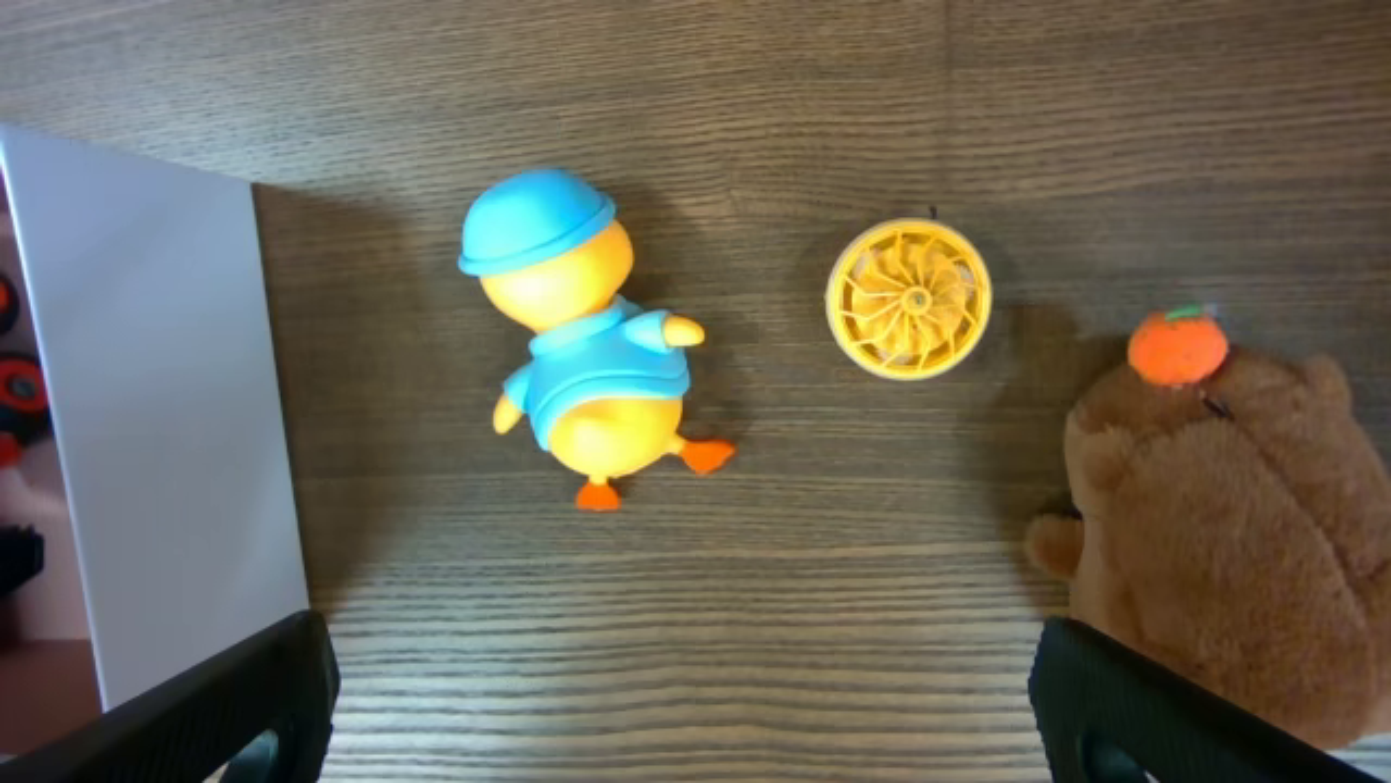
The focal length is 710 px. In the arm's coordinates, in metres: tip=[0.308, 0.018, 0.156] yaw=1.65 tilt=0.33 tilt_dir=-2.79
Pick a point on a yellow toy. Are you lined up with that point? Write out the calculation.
Yellow toy: at (600, 383)
Spot straight below the gripper: (734, 434)
Error right in the picture: about -0.039 m
Error up in the picture: about 0.023 m
Picture right, in the arm's axes = (cos(yaw), sin(yaw)) = (cos(1.65), sin(1.65)) = (-0.079, 0.997)
Picture up, in the arm's axes = (-sin(yaw), cos(yaw)) = (-0.997, -0.079)
Move = error right * picture right + error up * picture up = -0.039 * (-0.079, 0.997) + 0.023 * (-0.997, -0.079) = (-0.020, -0.041) m
New position = tip + move = (0.308, 0.018) + (-0.020, -0.041) = (0.288, -0.023) m
Length of the move = sqrt((-0.020)^2 + (-0.041)^2) = 0.046 m
Lined up (within 0.02 m)? 0.046 >= 0.02, so no
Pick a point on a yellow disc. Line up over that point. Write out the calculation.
Yellow disc: at (909, 279)
Spot straight below the gripper: (734, 434)
Error right in the picture: about 0.056 m
Error up in the picture: about 0.056 m
Picture right, in the arm's axes = (cos(yaw), sin(yaw)) = (cos(1.65), sin(1.65)) = (-0.079, 0.997)
Picture up, in the arm's axes = (-sin(yaw), cos(yaw)) = (-0.997, -0.079)
Move = error right * picture right + error up * picture up = 0.056 * (-0.079, 0.997) + 0.056 * (-0.997, -0.079) = (-0.060, 0.051) m
New position = tip + move = (0.308, 0.018) + (-0.060, 0.051) = (0.248, 0.069) m
Length of the move = sqrt((-0.060)^2 + 0.051^2) = 0.079 m
Lined up before moving (within 0.02 m)? 0.079 >= 0.02, so no
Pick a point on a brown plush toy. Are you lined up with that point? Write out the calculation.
Brown plush toy: at (1220, 555)
Spot straight below the gripper: (734, 434)
Error right in the picture: about 0.126 m
Error up in the picture: about -0.016 m
Picture right, in the arm's axes = (cos(yaw), sin(yaw)) = (cos(1.65), sin(1.65)) = (-0.079, 0.997)
Picture up, in the arm's axes = (-sin(yaw), cos(yaw)) = (-0.997, -0.079)
Move = error right * picture right + error up * picture up = 0.126 * (-0.079, 0.997) + (-0.016) * (-0.997, -0.079) = (0.006, 0.127) m
New position = tip + move = (0.308, 0.018) + (0.006, 0.127) = (0.314, 0.145) m
Length of the move = sqrt(0.006^2 + 0.127^2) = 0.127 m
Lined up (within 0.02 m)? 0.127 >= 0.02, so no
